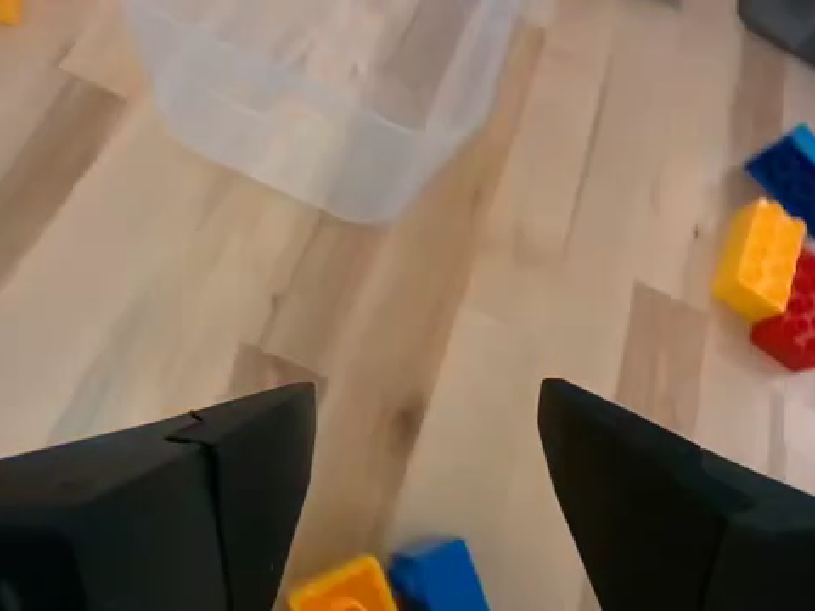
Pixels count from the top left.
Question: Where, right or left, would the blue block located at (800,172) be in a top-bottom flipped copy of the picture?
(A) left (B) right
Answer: B

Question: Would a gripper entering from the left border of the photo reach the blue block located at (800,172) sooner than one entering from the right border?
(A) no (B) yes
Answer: A

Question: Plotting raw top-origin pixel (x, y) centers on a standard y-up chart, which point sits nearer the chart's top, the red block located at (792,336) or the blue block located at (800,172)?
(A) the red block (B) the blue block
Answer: A

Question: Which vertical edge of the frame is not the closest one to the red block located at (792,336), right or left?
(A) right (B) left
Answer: B

